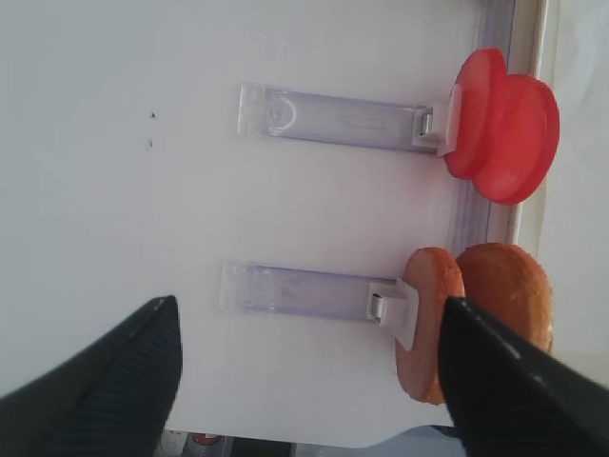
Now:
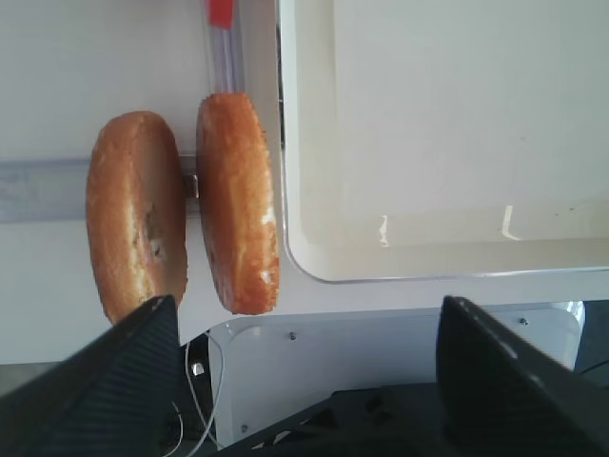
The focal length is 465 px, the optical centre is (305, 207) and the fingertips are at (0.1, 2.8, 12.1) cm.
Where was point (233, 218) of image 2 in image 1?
[529, 323]
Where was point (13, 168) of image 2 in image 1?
[298, 273]
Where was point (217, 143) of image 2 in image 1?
[510, 273]
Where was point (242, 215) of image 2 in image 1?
[536, 323]
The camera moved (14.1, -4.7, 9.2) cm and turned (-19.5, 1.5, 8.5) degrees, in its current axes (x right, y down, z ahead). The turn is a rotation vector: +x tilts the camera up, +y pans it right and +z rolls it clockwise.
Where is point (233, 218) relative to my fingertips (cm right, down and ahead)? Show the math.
Match in image 1: (529, 323)
Lens distortion: small
Without the rotation = (529, 323) rotated by (19.5, -1.5, -8.5) degrees = (514, 130)
Disparity in x = 514 - 233 = 281 px
Pixels from centre = 514 - 305 = 209 px
Depth = (focal length × move right - pixels from centre × move ahead) / disparity = (465 × 14.1 - 209 × 9.2) / 281 = (6556.5 - 1922.8) / 281 = 4633.7 / 281 = 16.5 cm
Right of the camera = (x - centre x) × depth / focal length = (233 - 305) × 16.5 / 465 = -2.6 cm
Down from the camera = (y - centre y) × depth / focal length = (218 - 207) × 16.5 / 465 = 0.4 cm
Offset = (right, down, depth) - fingertips = (-2.6, 0.4, 16.5) - (0.1, 2.8, 12.1) = (-2.7, -2.4, 4.4) cm
If I closed now, would that point be between the fingertips? no
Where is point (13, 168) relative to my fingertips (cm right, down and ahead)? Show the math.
Match in image 1: (298, 273)
Lens distortion: small
Without the rotation = (298, 273) rotated by (19.5, -1.5, -8.5) degrees = (284, 115)
Disparity in x = 284 - 13 = 271 px
Pixels from centre = 284 - 305 = -21 px
Depth = (focal length × move right - pixels from centre × move ahead) / disparity = (465 × 14.1 - (-21) × 9.2) / 271 = (6556.5 - (-193.2)) / 271 = 6749.7 / 271 = 24.9 cm
Right of the camera ≈ -15.4 cm
Down from the camera ≈ -2.1 cm
Offset = (right, down, depth) - fingertips = (-15.4, -2.1, 24.9) - (0.1, 2.8, 12.1) = (-15.5, -4.9, 12.8) cm
If I closed now, would that point be between the fingertips? no
